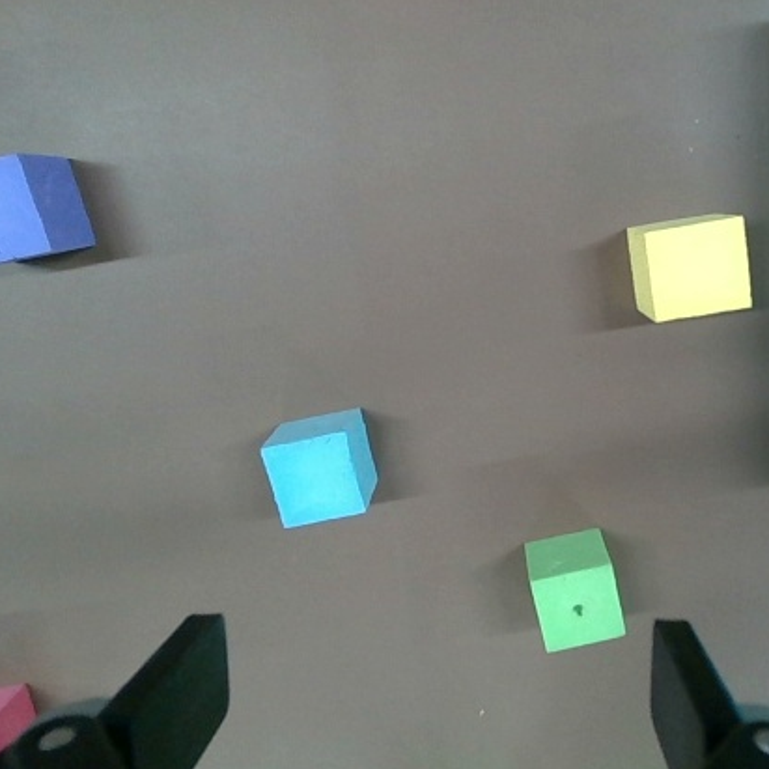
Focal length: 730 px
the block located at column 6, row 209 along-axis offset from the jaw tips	30.3 centimeters
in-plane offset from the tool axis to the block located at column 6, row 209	Left: 29.1 centimeters and up: 12.8 centimeters
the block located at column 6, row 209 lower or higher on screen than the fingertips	Higher
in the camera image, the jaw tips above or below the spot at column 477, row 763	Above
